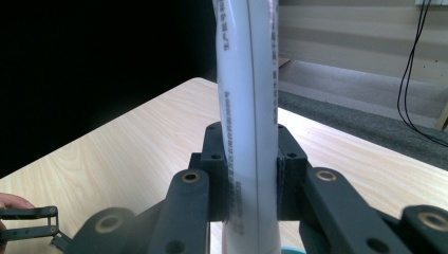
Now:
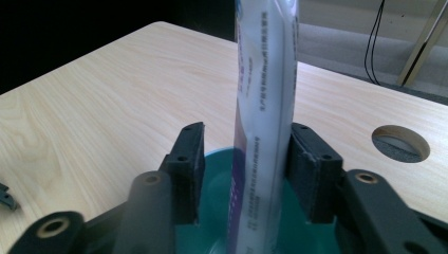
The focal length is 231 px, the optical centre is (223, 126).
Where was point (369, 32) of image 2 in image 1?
[400, 75]
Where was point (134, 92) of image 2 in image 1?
[177, 150]
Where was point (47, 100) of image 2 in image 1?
[101, 153]
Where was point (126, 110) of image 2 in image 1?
[169, 169]
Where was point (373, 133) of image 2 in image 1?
hidden
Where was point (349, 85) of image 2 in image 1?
[380, 155]
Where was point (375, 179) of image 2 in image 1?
on the gripper
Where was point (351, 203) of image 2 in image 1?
on the gripper
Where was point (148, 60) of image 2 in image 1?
[188, 118]
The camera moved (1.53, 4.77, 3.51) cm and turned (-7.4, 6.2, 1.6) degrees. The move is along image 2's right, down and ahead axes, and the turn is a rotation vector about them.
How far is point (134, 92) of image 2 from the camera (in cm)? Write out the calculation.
In image 1: (177, 150)
Lens distortion: small
With the camera's turn undone = (177, 150) rotated by (7.4, -6.2, -1.6) degrees = (151, 122)
Shift in y = 122 - 92 = 30 px
Pixels from centre = 122 - 126 = -4 px
Depth = (focal length · move down - pixels from centre · move ahead) / shift = (231 · 4.77 - (-4) · 3.51) / 30 = (1101.87 - (-14.04)) / 30 = 1115.91 / 30 = 37.2 cm
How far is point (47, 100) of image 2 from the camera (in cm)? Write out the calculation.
In image 1: (101, 153)
Lens distortion: small
With the camera's turn undone = (101, 153) rotated by (7.4, -6.2, -1.6) degrees = (69, 128)
Shift in y = 128 - 100 = 28 px
Pixels from centre = 128 - 126 = 2 px
Depth = (focal length · move down - pixels from centre · move ahead) / shift = (231 · 4.77 - 2 · 3.51) / 28 = (1101.87 - 7.02) / 28 = 1094.85 / 28 = 39.1 cm
